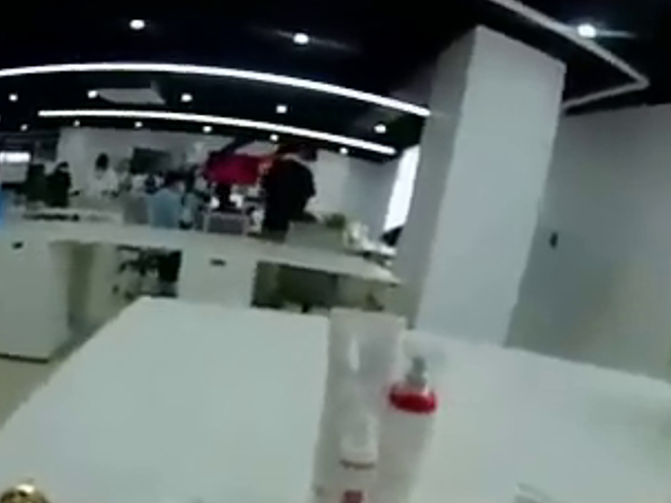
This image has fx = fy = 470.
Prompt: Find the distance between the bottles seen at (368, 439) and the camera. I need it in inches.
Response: It's roughly 12.7 inches from the lens.

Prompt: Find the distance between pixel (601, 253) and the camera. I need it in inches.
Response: It's roughly 116.0 inches from the lens.

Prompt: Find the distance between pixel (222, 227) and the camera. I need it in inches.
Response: It's roughly 162.6 inches from the lens.

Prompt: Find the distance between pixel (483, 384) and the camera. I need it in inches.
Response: It's roughly 33.9 inches from the lens.

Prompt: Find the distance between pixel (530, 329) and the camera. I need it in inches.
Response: It's roughly 137.4 inches from the lens.

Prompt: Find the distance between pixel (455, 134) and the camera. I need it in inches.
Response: It's roughly 109.5 inches from the lens.

